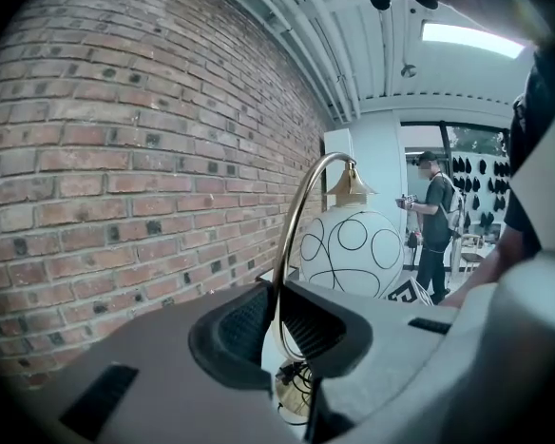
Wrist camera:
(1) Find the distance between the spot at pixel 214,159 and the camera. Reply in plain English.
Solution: The spot at pixel 214,159 is at a depth of 439 millimeters.
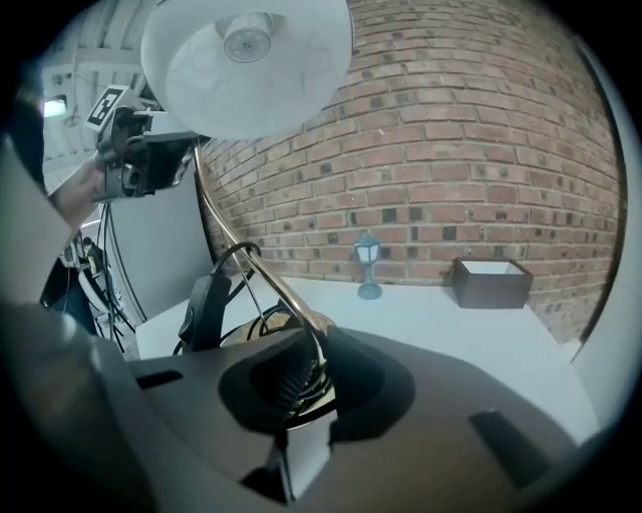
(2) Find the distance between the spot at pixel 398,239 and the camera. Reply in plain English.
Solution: The spot at pixel 398,239 is at a depth of 434 millimeters.
